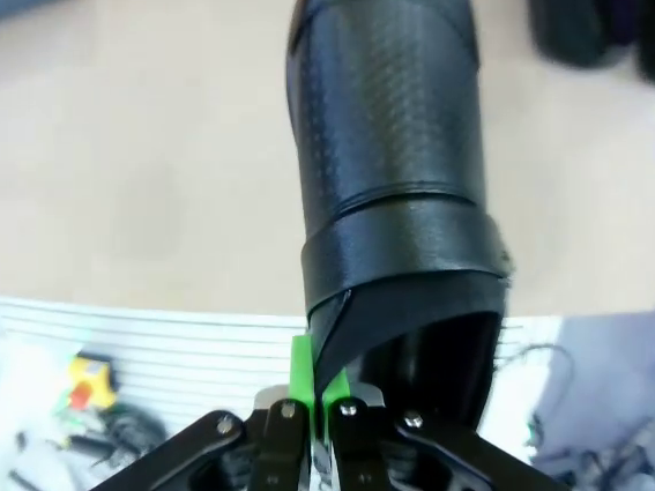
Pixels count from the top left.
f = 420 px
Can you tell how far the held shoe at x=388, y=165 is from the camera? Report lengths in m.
0.117 meters
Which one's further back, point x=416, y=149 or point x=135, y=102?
Point x=135, y=102
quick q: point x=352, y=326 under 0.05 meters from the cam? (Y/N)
N
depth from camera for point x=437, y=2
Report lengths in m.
0.131 meters
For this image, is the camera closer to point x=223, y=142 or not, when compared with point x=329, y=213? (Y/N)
N
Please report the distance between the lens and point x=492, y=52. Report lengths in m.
0.326 meters
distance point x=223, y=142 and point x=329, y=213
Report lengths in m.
0.275 meters
